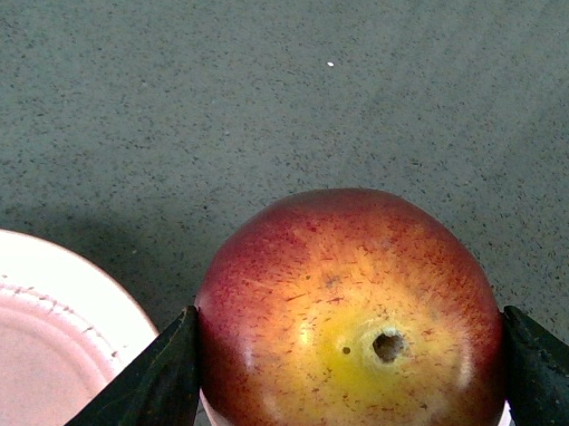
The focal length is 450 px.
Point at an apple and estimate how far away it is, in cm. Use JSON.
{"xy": [350, 337], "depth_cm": 8.4}
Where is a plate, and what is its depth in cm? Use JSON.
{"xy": [16, 347], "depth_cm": 20.3}
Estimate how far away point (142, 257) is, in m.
0.24
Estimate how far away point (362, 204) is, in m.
0.10
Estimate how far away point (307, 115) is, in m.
0.32
